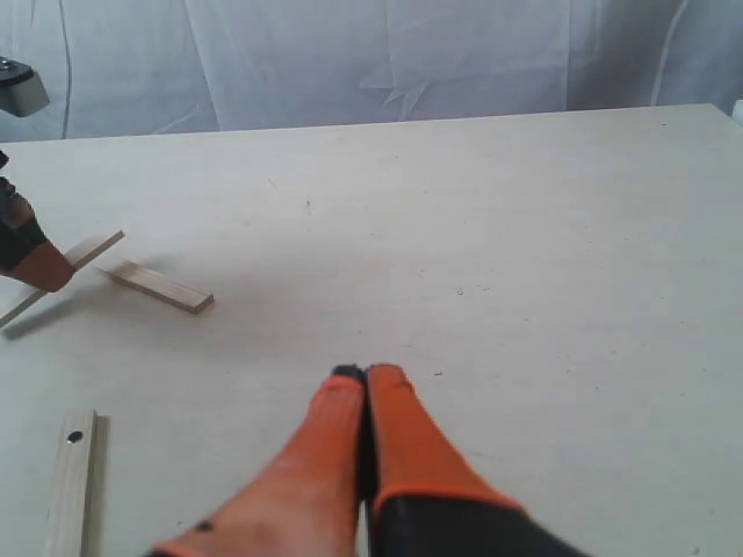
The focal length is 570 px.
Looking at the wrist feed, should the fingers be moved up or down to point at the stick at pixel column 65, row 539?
down
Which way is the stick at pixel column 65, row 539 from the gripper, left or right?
left
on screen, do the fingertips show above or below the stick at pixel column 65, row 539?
above
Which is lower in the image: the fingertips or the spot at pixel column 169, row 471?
the spot at pixel column 169, row 471
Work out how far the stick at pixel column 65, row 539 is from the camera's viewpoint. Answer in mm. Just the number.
280
